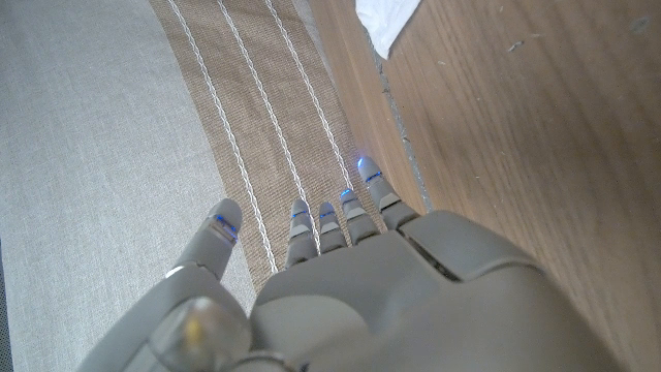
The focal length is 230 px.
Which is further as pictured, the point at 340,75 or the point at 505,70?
the point at 340,75

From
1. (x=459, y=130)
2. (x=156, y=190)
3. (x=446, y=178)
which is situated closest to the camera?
(x=459, y=130)

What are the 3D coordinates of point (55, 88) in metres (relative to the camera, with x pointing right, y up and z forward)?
(-0.635, 0.222, 0.545)

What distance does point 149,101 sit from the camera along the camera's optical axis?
21.21 inches

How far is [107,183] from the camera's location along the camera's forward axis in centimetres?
51.3

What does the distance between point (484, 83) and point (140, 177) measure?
2.069 feet

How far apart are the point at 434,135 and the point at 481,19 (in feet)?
0.29

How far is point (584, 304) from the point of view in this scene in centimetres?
11.9

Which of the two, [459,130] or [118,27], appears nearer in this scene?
[459,130]

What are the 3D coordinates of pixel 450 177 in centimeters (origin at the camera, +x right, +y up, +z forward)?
(10.8, 1.1, 19.9)

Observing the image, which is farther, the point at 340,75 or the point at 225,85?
the point at 225,85

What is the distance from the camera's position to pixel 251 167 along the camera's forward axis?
1.687ft

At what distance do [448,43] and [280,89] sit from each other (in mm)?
450

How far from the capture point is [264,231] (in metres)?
0.49

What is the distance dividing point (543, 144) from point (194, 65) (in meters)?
0.66

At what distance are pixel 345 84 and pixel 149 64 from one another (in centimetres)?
48.1

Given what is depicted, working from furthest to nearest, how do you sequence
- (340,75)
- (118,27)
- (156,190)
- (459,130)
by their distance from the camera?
(118,27) > (156,190) > (340,75) > (459,130)

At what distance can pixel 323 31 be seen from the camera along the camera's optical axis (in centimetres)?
48.7

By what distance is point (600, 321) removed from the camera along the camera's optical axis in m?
0.11

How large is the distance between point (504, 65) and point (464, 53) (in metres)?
0.03

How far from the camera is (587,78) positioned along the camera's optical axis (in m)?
0.09

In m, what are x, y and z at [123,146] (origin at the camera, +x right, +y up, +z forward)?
(-0.458, 0.094, 0.525)

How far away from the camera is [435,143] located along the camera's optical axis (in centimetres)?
20.7
